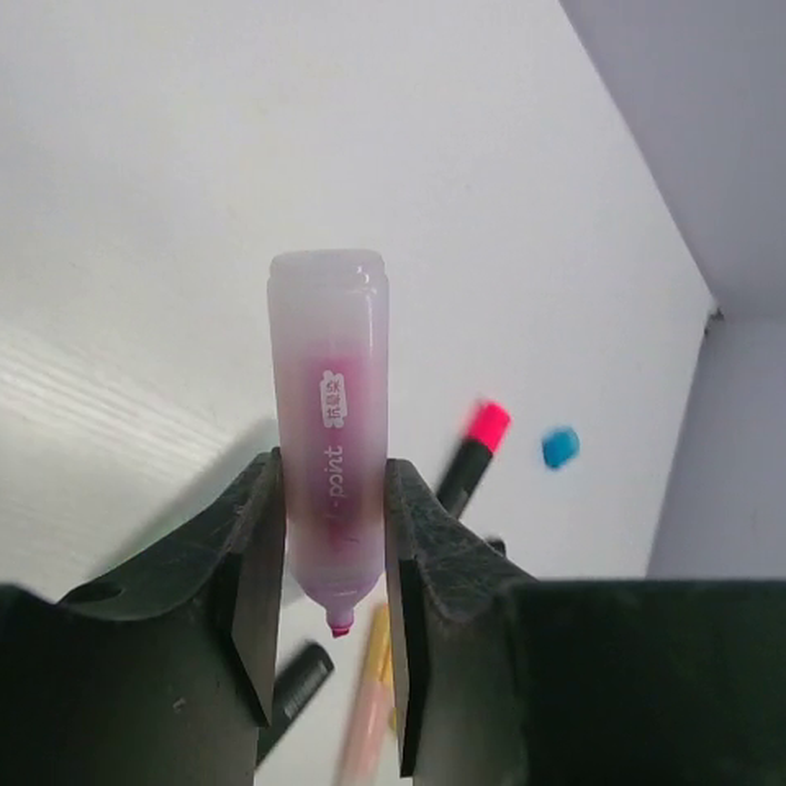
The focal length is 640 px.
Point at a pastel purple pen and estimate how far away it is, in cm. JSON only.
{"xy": [329, 295], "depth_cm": 11.7}
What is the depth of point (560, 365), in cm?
52.8
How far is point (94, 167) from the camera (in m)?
0.260
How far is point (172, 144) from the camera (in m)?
0.283
